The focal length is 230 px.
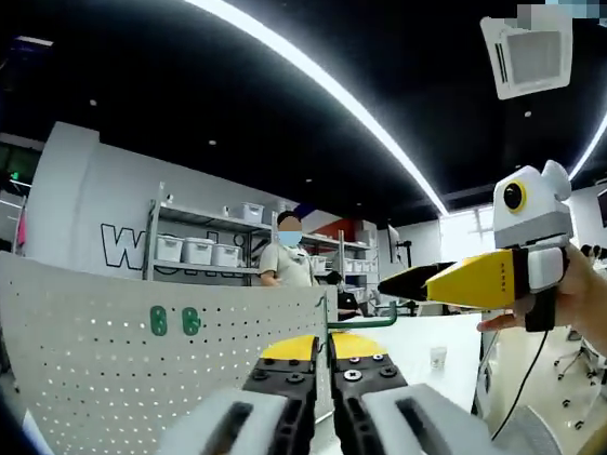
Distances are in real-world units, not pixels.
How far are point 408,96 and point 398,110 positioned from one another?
0.787ft

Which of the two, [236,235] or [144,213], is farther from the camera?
[236,235]

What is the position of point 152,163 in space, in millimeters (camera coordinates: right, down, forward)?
(-1980, -817, 2415)

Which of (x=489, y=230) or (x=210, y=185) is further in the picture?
(x=489, y=230)

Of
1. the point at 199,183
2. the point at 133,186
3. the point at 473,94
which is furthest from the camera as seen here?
the point at 199,183

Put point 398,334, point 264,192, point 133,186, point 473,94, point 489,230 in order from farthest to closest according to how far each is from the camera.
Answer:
1. point 489,230
2. point 264,192
3. point 133,186
4. point 473,94
5. point 398,334

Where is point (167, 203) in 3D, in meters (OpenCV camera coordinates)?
(-1.351, -0.232, 1.967)

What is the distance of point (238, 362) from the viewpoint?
1.092 ft

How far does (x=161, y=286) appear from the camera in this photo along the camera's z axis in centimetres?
27.3

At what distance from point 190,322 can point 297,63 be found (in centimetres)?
162.1

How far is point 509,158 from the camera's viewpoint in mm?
2587

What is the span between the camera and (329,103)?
208.4 centimetres

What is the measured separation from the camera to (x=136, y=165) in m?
2.250

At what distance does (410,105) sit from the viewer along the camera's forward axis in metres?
2.009

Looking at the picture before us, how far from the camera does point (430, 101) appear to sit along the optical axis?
1896 mm

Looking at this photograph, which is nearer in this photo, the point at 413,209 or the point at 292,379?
the point at 292,379

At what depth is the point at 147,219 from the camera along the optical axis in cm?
229.7

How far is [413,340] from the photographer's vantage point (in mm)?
1045

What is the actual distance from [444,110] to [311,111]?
1.529 m

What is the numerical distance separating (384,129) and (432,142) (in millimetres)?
1046

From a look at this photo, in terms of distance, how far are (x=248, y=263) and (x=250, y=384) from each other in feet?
11.013

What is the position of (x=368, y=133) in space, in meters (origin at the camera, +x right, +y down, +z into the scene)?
(0.785, -1.162, 2.570)

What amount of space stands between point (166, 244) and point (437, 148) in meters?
3.567
